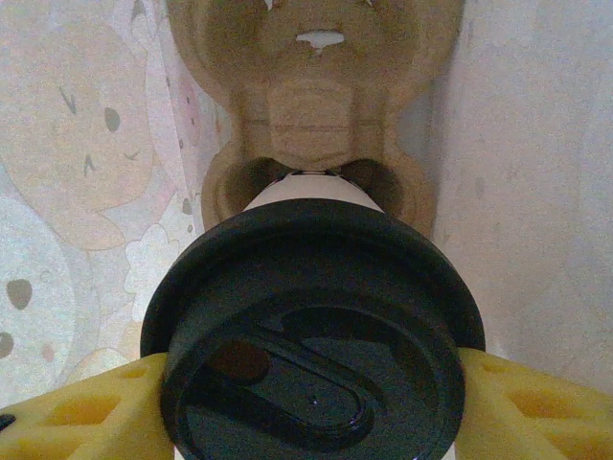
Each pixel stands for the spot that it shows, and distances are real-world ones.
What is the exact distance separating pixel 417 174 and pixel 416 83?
35 mm

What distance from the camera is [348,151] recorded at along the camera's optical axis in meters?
0.154

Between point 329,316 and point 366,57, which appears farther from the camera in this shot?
point 366,57

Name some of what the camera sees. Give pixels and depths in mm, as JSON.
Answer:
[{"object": "brown pulp carrier", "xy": [316, 105], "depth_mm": 146}, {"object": "takeout coffee", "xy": [311, 335], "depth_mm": 76}]

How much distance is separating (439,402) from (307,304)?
0.122ft

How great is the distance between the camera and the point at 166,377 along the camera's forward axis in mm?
75

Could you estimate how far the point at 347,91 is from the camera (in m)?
0.144

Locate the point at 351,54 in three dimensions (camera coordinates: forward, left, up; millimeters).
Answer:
(165, -19, 78)

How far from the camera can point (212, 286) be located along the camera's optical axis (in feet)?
0.263

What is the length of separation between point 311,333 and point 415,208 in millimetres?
102

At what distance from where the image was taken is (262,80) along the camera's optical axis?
0.153m

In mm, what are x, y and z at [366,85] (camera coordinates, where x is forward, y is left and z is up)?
(147, -23, 57)

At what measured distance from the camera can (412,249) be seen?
8.3 cm

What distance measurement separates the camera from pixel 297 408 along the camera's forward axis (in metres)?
0.087

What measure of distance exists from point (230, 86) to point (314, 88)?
3.5 cm

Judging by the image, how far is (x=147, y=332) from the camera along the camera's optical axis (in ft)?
0.295

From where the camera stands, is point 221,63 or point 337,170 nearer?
point 221,63
